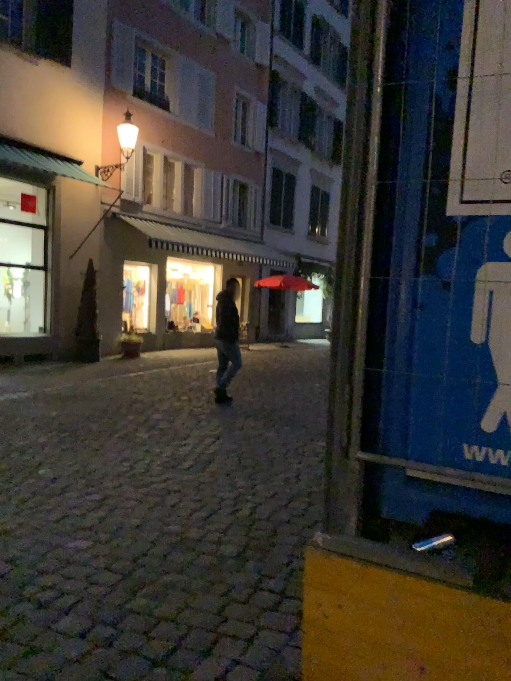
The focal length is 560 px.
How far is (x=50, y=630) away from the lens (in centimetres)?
231

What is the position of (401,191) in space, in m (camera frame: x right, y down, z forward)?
(0.50, -0.48, 1.90)

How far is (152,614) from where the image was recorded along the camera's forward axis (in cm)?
242

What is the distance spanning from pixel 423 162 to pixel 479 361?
0.66 m

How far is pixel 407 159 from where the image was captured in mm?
1883

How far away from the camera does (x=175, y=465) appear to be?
14.9 ft

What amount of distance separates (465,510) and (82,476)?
322 centimetres

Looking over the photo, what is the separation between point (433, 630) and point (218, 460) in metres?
3.11

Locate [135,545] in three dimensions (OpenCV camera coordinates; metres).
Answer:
(-0.65, 1.17, 3.11)

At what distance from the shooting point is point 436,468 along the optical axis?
1.83m

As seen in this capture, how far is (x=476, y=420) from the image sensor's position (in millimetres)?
1777

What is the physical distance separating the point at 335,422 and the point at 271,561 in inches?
52.0

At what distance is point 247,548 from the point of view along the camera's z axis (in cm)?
305

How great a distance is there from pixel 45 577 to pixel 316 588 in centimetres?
156

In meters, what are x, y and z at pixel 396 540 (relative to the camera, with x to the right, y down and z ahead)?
(0.48, 0.70, 1.91)

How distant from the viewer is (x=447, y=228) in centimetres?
180

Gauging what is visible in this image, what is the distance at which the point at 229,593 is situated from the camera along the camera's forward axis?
8.50 ft

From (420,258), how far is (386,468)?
0.71m
